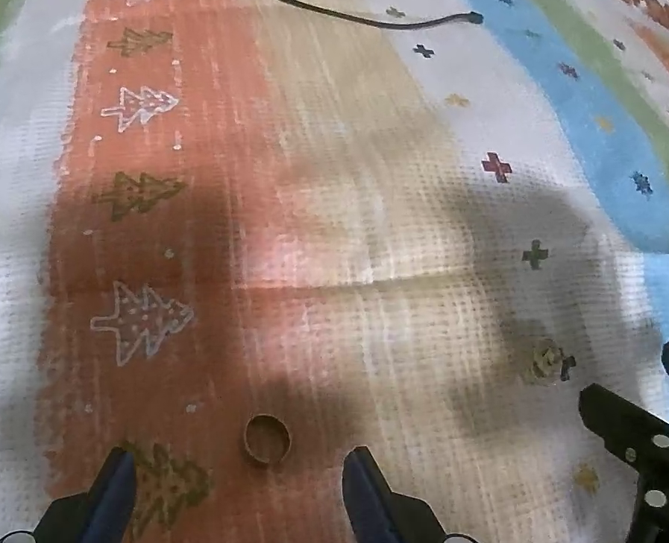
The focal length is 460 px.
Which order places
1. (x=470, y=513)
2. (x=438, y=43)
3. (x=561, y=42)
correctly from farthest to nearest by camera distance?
(x=561, y=42)
(x=438, y=43)
(x=470, y=513)

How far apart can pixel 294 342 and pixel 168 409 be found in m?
0.055

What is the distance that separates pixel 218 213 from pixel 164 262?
0.034 m

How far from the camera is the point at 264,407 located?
0.539ft

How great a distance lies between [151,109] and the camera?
0.735 ft

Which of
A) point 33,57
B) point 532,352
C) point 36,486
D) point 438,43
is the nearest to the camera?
point 36,486

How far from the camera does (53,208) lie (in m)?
0.183

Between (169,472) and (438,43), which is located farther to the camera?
(438,43)

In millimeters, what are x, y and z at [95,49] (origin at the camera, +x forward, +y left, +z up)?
(243, 143, 151)

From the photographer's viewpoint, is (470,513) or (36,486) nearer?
(36,486)

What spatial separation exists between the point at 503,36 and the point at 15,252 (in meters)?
0.386

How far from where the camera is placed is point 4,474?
0.125 metres

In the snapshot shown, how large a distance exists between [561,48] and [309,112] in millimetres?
290

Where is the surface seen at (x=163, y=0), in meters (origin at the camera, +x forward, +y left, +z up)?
(0.279, 0.110, 0.206)

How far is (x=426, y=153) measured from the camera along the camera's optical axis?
0.241m

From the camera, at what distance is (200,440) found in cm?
15.2

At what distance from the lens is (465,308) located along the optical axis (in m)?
0.202

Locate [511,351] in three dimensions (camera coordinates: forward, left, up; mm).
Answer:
(198, -82, -33)

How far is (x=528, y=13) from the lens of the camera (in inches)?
15.07

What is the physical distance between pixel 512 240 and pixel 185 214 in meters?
0.159

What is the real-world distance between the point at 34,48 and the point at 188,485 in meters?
0.295

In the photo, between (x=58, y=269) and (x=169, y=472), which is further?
(x=58, y=269)

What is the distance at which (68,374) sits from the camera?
0.494ft
